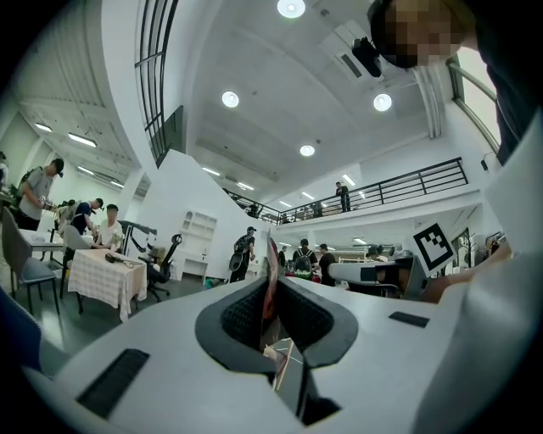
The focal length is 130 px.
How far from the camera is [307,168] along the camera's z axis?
776.5 centimetres

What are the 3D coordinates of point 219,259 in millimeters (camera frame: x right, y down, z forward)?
(-1985, 1724, 4555)

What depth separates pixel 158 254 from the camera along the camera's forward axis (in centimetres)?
288.1

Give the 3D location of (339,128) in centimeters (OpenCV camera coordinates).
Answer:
(315.1, -399.1, 483.3)

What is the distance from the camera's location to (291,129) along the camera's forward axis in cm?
556.3

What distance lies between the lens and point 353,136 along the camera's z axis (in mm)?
4945

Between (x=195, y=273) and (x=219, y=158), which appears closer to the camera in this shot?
(x=195, y=273)

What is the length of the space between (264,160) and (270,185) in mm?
2706

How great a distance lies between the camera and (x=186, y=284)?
3.20 m

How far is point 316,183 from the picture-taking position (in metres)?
8.81

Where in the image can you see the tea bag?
(270, 280)

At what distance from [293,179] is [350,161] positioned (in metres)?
4.03

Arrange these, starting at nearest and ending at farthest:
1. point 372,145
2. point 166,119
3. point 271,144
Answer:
point 166,119, point 372,145, point 271,144

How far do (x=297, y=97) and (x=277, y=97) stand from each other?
0.79 meters

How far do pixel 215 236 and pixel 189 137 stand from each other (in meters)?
5.45

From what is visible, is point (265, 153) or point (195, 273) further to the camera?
point (265, 153)

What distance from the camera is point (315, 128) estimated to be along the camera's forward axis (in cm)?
522.4

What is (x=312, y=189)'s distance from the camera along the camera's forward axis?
31.580ft
